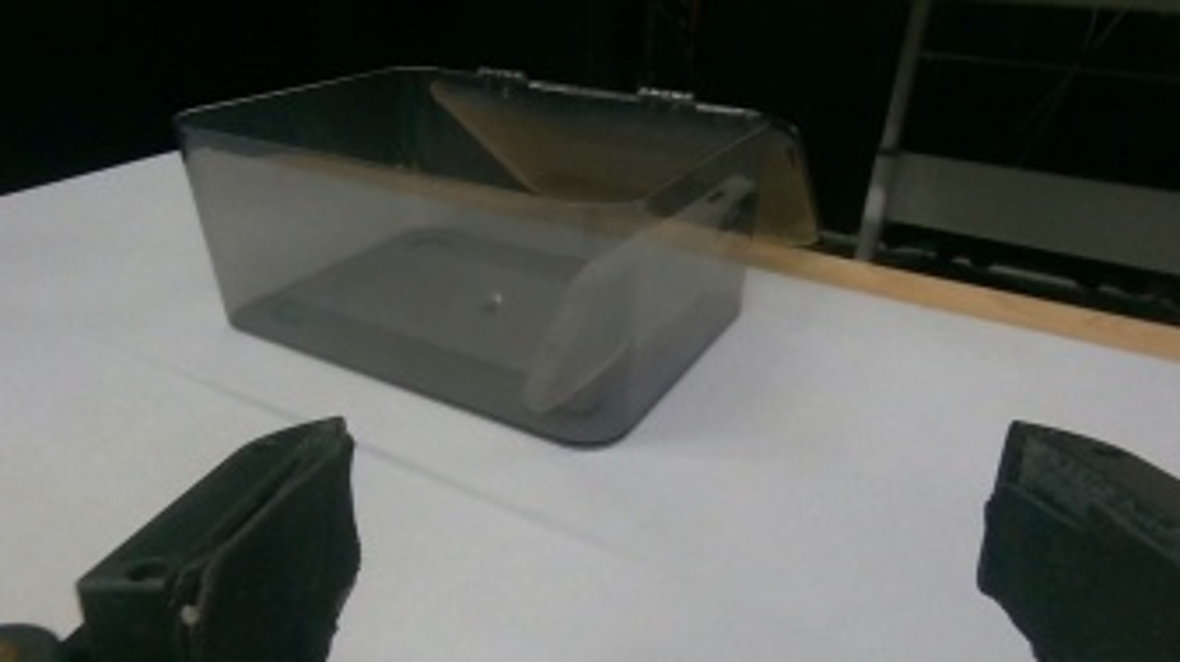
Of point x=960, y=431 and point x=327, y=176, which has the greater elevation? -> Point x=327, y=176
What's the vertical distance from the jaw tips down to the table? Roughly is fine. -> Roughly 0.11 metres
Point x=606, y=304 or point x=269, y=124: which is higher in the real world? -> Point x=269, y=124
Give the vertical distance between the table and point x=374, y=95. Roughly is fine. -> Roughly 0.09 metres
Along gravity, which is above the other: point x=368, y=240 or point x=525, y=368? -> Point x=368, y=240
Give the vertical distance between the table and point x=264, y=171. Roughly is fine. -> Roughly 0.09 metres
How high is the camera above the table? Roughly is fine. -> Roughly 0.18 metres
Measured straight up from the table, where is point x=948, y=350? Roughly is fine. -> Roughly 0.00 metres
